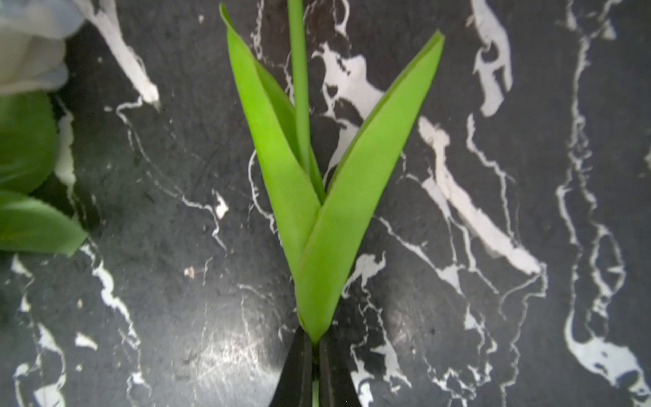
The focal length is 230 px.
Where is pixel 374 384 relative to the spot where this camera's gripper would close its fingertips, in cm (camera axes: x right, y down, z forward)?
(2.4, 1.9, 0.0)

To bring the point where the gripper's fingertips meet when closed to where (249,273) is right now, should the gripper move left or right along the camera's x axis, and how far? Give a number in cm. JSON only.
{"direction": "left", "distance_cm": 2.8}

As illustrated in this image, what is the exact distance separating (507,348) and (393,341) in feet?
0.150

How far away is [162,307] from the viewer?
0.097m

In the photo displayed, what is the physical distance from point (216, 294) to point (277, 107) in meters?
0.074

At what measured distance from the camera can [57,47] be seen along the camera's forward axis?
86 mm

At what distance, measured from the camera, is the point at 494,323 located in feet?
0.299

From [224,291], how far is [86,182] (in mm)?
70

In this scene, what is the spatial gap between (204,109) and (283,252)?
6.1 centimetres

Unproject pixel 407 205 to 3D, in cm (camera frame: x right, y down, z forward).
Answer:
(3.5, 0.0, 8.9)

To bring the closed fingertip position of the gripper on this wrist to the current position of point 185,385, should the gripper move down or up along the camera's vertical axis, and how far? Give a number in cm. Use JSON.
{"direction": "down", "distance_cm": 2.3}

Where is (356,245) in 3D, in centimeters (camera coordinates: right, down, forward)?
(1.4, 1.3, 8.2)

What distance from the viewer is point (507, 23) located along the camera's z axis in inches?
3.20

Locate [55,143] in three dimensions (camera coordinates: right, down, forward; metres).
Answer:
(-0.105, -0.023, 0.092)

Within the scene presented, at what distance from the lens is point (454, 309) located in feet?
0.299

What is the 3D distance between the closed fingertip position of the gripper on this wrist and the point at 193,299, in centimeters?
5.4

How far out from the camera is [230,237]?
0.093 meters

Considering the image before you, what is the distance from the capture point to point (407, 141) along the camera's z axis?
0.284ft

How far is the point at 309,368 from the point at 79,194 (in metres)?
0.111

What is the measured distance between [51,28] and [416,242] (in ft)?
0.499

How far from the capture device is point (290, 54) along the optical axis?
0.280 feet

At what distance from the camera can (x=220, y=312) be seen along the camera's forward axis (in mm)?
96
